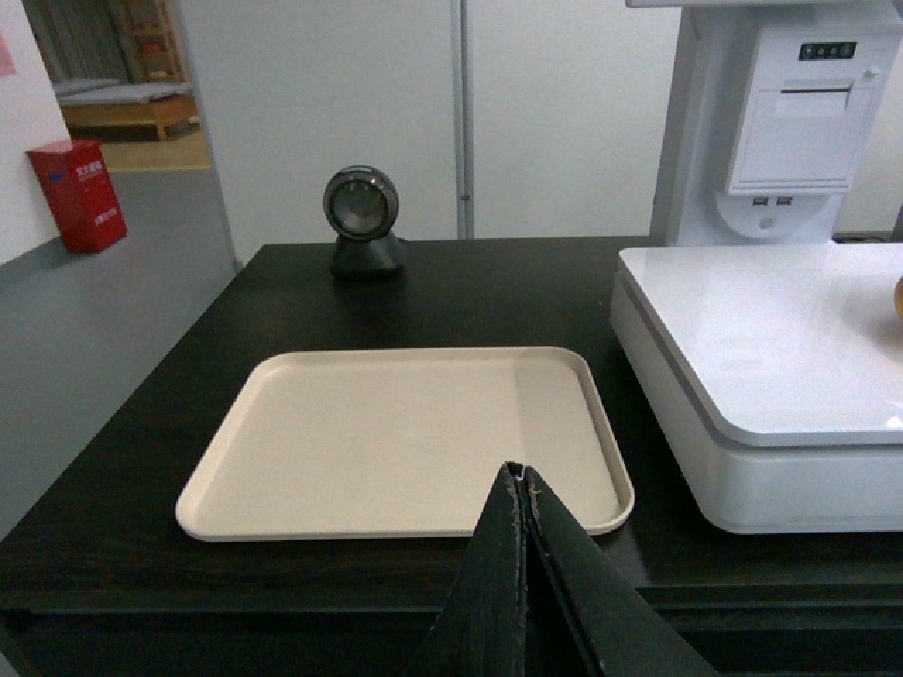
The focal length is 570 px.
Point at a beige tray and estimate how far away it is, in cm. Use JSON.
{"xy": [359, 443], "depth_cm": 44.7}
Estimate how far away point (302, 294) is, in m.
0.69
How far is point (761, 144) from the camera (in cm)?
53.6
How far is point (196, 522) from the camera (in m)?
0.38
